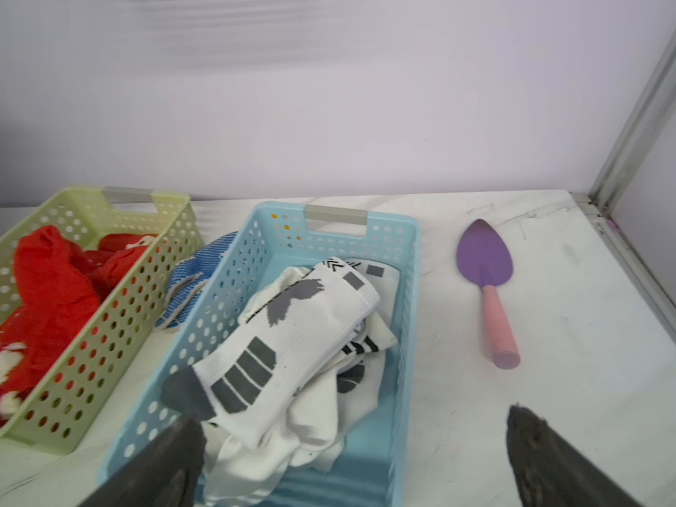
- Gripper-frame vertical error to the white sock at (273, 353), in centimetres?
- Move 11.7 cm down.
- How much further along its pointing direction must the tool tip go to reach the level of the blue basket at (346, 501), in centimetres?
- About 8.6 cm.
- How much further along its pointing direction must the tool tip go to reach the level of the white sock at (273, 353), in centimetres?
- About 14.8 cm.
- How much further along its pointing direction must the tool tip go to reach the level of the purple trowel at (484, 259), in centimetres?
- About 31.5 cm.
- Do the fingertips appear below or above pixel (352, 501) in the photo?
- The fingertips appear above pixel (352, 501) in the photo.
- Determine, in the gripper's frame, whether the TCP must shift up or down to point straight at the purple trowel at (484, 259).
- It's down.
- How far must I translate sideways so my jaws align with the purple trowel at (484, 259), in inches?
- My estimate is 7.0 in right.
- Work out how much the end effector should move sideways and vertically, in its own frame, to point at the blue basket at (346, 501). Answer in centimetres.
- Move 0.6 cm left and 20.9 cm down.
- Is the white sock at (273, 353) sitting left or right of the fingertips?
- My answer: left.
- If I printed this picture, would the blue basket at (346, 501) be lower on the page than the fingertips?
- Yes.
